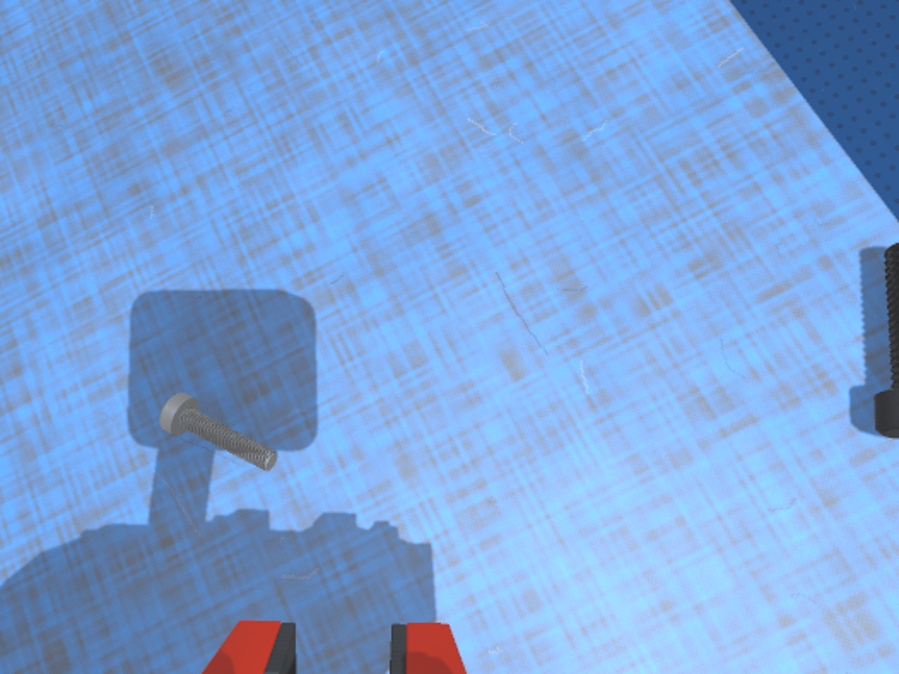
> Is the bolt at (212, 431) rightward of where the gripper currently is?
no
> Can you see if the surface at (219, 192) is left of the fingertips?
yes
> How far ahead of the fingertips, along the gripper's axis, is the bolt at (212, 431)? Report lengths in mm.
about 124 millimeters
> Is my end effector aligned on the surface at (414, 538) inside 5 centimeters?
yes
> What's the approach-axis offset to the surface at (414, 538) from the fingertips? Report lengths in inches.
about 4 inches
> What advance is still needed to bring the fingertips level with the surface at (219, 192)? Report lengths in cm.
about 18 centimeters
